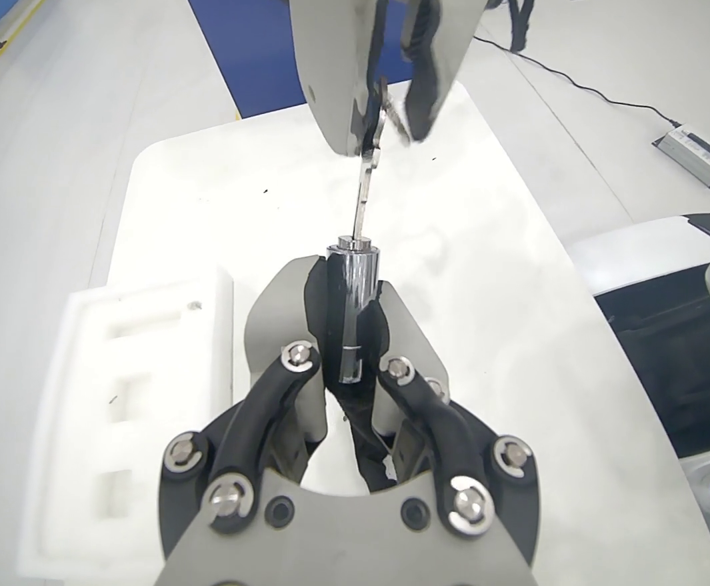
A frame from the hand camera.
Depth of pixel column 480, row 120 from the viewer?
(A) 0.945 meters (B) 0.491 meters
B
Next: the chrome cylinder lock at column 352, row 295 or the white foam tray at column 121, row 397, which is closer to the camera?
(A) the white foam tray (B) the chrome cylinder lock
B
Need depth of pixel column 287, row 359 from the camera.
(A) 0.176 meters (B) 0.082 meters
B
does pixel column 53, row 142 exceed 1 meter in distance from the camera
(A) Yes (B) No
A
